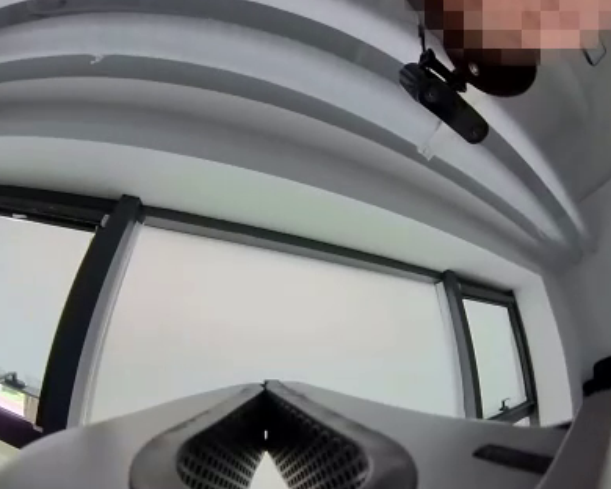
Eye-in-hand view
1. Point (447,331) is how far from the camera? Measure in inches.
about 46.8 inches
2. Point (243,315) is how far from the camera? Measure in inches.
about 31.7 inches
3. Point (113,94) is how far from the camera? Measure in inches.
about 24.9 inches
